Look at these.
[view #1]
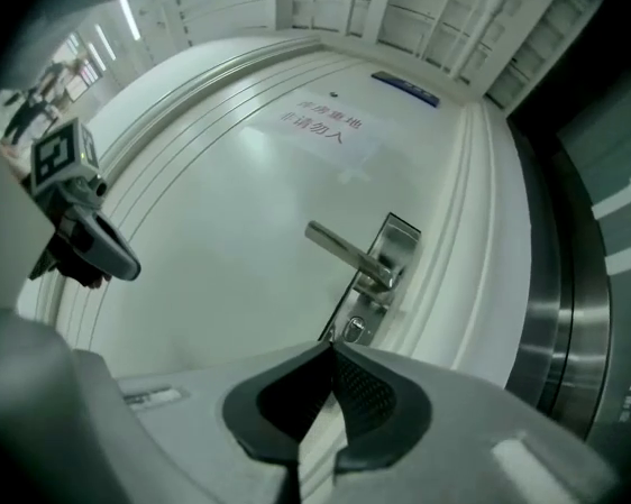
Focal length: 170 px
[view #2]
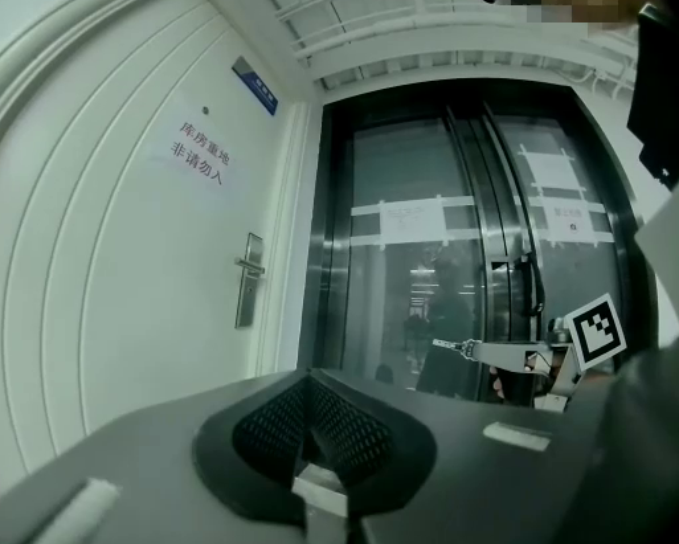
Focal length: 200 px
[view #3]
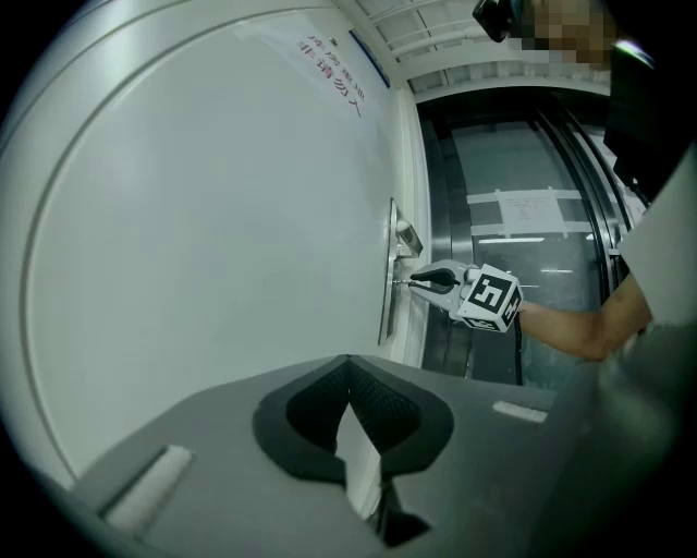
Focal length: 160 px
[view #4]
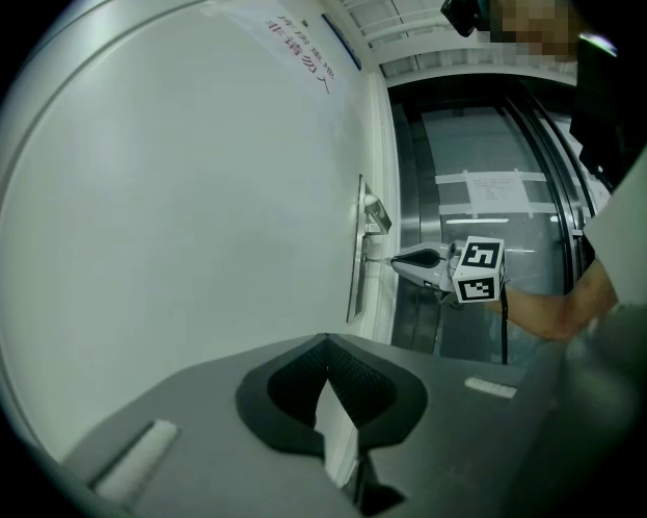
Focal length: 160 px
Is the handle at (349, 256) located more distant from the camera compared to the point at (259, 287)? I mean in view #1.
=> no
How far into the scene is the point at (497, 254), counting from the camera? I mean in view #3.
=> ~58.5 centimetres
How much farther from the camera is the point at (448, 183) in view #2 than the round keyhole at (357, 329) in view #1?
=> 75.8 centimetres
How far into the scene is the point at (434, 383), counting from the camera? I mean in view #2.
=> ~81.0 centimetres
